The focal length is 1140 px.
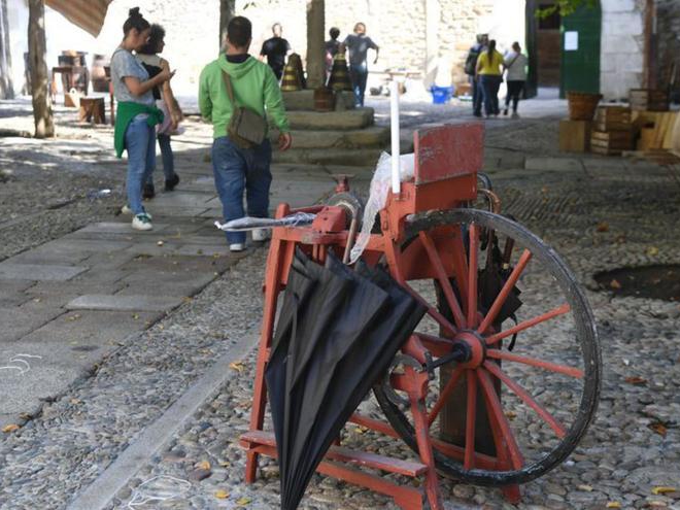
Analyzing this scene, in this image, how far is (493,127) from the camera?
19173mm

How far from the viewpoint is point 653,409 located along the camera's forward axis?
14.5 feet

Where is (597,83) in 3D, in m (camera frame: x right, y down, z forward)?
(5.90, -3.93, 25.99)

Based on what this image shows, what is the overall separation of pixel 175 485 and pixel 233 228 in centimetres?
86

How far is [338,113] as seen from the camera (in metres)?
14.1

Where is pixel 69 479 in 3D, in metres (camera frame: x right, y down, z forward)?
(-0.90, 0.75, 3.81)

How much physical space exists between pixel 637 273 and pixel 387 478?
3.77m

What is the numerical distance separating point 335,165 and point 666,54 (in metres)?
15.0

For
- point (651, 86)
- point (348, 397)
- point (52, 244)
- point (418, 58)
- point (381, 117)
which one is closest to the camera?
point (348, 397)

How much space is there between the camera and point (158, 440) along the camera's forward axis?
4.13 m

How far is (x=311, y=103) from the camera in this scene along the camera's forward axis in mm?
14546

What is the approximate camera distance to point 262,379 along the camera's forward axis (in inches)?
148

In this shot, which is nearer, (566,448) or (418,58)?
(566,448)

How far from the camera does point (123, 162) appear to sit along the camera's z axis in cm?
1333

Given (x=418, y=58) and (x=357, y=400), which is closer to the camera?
(x=357, y=400)

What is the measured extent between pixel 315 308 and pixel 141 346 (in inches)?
92.7

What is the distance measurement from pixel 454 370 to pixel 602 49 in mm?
23402

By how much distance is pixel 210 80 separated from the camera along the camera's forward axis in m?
7.63

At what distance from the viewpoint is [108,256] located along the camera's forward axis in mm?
7743

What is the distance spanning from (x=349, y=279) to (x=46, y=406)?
1.89m

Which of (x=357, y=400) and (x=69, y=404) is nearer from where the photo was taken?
(x=357, y=400)

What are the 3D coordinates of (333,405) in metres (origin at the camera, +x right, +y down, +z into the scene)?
(-0.02, 0.43, 3.26)

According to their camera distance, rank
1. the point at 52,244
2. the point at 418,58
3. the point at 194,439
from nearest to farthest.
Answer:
the point at 194,439
the point at 52,244
the point at 418,58
